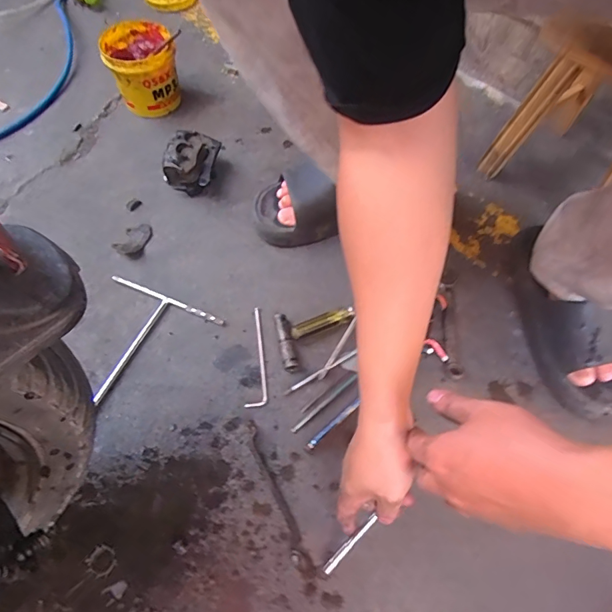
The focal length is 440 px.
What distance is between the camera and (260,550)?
0.466m

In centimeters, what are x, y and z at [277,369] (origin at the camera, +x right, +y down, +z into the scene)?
(-3.7, 8.2, 56.8)

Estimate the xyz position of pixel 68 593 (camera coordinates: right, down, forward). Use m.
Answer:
(-0.241, 0.292, 0.443)

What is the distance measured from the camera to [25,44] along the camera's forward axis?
2.965ft

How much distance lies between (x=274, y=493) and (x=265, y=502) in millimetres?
14

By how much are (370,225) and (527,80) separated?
26.86 inches

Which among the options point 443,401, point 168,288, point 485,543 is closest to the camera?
point 443,401

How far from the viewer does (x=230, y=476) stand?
0.504 metres

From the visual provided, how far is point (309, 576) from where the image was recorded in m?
0.455

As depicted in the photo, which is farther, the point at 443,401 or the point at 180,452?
the point at 180,452

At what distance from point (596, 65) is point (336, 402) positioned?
53.9 cm

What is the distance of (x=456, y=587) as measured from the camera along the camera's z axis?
45.5 centimetres

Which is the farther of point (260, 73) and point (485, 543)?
point (485, 543)

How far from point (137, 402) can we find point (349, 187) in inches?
14.93

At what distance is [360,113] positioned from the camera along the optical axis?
317 mm

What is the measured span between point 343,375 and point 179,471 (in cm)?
22.7

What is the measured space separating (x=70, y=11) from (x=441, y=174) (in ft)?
3.320

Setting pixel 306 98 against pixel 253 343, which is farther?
pixel 253 343

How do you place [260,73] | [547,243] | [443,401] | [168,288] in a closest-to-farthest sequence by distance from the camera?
[443,401]
[260,73]
[547,243]
[168,288]

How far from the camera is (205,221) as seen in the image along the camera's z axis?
27.13 inches

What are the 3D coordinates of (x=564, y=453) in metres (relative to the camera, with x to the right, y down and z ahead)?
(0.142, 0.081, 0.240)

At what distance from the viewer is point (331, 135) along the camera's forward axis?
0.527 metres

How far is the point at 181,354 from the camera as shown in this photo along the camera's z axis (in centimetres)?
57.4
